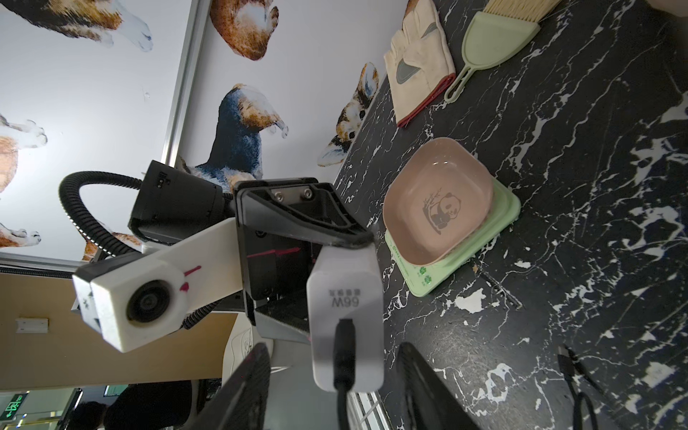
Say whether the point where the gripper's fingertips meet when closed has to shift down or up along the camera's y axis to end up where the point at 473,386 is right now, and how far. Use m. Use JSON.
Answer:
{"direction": "down", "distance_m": 0.137}

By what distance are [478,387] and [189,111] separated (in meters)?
0.73

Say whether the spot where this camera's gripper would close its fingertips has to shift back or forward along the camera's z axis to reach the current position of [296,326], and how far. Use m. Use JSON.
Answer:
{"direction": "forward", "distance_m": 0.044}

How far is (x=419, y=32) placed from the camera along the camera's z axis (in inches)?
19.65

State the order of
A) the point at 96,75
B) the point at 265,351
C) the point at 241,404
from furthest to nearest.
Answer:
the point at 96,75 > the point at 265,351 > the point at 241,404

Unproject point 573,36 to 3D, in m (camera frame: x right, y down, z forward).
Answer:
(0.280, -0.197, 0.280)

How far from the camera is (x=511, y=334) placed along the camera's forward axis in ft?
0.88

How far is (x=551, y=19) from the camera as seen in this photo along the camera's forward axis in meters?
0.30

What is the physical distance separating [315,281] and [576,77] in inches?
14.68

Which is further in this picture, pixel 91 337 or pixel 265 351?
pixel 91 337

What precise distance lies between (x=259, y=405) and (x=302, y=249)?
0.10 m

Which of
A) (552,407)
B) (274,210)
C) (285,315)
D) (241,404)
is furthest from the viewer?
(552,407)

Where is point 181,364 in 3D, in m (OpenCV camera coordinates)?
(-0.748, 0.669, 1.179)

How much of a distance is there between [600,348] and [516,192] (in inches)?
6.28

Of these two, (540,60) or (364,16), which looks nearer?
(540,60)

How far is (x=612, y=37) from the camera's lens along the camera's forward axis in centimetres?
25.1

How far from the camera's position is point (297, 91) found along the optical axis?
62.3 centimetres

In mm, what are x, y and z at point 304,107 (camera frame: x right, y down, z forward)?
(-80, -276, 647)

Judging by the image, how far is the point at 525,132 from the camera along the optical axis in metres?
0.30

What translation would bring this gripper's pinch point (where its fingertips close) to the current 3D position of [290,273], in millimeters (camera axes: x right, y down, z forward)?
(-30, -16, 68)

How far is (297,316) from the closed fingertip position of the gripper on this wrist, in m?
0.06

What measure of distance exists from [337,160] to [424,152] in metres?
0.43

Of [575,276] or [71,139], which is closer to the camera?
[575,276]

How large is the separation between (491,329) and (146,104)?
0.75 m

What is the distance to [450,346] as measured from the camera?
32.0 cm

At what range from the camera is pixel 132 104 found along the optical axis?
20.98 inches

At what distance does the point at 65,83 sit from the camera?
1.592 ft
